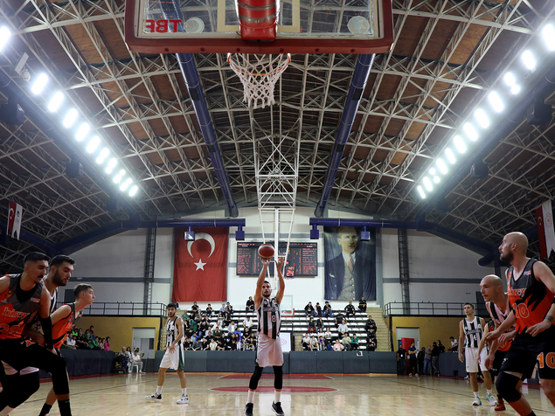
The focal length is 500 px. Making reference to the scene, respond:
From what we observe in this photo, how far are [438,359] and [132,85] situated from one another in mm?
19679

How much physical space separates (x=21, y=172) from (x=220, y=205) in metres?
12.6

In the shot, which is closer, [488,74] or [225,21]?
[225,21]

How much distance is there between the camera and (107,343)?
25.9 meters

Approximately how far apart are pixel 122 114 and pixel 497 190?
18489 mm

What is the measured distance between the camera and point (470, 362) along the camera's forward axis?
10.3m

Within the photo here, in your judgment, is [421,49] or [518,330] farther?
[421,49]

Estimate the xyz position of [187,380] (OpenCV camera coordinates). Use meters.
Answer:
(-3.15, 6.04, 17.40)

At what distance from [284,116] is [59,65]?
34.4 ft

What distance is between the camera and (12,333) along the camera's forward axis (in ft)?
15.0

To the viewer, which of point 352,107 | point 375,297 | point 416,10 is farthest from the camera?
point 375,297

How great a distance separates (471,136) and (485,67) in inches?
116

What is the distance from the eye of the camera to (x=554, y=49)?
13541 mm

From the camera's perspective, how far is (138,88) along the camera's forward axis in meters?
19.4

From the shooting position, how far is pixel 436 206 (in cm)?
2656

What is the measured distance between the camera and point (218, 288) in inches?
1193

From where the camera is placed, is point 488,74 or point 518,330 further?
point 488,74

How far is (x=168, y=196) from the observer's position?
29576 mm

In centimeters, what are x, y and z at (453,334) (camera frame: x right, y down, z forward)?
(1023, 736, 2925)

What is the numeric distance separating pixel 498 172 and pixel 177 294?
19043mm

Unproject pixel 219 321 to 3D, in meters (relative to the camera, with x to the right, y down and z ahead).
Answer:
(-3.19, 6.25, 27.48)

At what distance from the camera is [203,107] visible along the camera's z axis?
58.9ft

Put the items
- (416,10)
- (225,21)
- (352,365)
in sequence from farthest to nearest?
(352,365) > (416,10) > (225,21)
